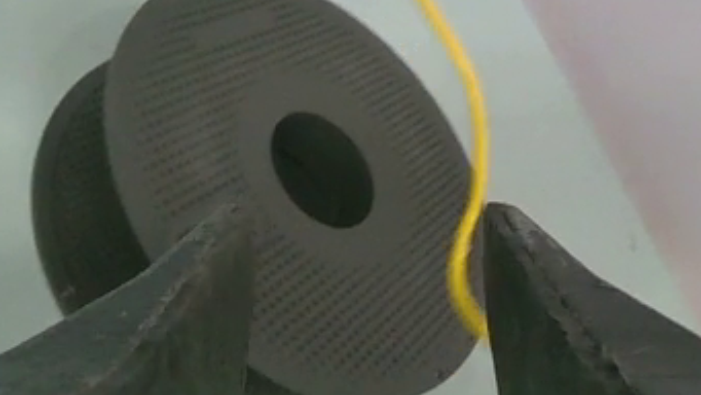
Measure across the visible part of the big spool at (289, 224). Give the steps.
Actual size: about 20.6 cm
Opposite edges: (88, 74), (466, 356)
Size in the image = sqrt((466 - 88)^2 + (356 - 74)^2) = 472 px
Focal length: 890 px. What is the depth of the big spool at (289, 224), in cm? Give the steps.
Depth = focal length * actual size / size in the image = 890 * 20.6 / 472 = 38.8 cm
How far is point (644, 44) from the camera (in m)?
0.699
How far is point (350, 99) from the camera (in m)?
0.406
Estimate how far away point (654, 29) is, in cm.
69.4
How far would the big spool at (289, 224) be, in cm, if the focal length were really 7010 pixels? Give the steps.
Depth = focal length * actual size / size in the image = 7010 * 20.6 / 472 = 305.9 cm
